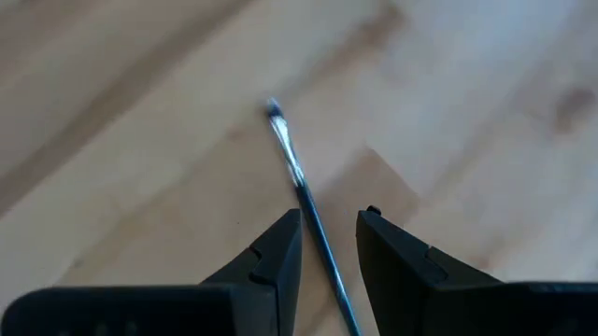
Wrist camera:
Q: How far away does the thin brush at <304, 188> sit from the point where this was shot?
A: The thin brush at <304, 188> lies at roughly 6 inches from the camera.
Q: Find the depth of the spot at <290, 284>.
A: Along the camera's viewing axis, the spot at <290, 284> is 3 inches out.
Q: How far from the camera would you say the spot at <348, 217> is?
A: The z-distance from the camera to the spot at <348, 217> is 6 inches.
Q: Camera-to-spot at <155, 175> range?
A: The estimated depth of the spot at <155, 175> from the camera is 5 inches.
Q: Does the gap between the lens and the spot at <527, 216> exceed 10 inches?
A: No.
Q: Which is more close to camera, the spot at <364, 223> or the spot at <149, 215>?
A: Of the spot at <364, 223> and the spot at <149, 215>, the camera is closer to the spot at <364, 223>.
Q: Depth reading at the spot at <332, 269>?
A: The estimated depth of the spot at <332, 269> from the camera is 6 inches.
